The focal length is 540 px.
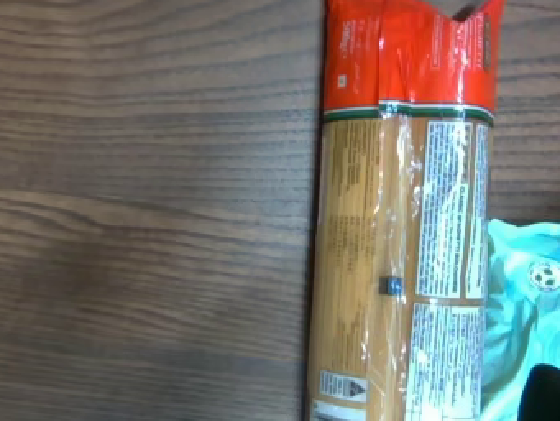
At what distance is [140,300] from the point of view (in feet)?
0.880

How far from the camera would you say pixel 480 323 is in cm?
24.0

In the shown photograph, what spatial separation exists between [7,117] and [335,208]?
0.173 m

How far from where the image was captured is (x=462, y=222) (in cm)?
23.5

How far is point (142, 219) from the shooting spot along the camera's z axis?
0.268 metres

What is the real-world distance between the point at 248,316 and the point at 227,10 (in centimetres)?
15.7

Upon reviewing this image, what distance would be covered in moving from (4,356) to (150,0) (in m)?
0.198

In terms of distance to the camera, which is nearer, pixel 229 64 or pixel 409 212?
pixel 409 212

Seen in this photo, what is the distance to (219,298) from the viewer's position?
272 millimetres

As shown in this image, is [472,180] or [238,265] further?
[238,265]

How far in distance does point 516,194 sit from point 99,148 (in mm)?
216

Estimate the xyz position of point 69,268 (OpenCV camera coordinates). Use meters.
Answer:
(-0.108, 0.030, 0.265)

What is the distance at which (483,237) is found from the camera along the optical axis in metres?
0.241

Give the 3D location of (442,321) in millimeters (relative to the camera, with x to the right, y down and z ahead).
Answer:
(68, 47, 234)

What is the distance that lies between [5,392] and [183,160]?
0.150 meters

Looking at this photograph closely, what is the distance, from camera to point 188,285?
0.270m

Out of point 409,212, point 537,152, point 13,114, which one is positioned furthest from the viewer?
point 537,152

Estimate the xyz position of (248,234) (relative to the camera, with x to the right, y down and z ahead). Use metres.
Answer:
(-0.017, 0.012, 0.273)

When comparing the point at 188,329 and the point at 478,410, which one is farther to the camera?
the point at 188,329

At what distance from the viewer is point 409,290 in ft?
0.769

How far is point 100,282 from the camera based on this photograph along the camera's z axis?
266 millimetres

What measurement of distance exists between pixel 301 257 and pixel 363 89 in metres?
0.089

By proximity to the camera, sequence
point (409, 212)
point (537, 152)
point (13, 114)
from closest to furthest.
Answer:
point (409, 212) → point (13, 114) → point (537, 152)
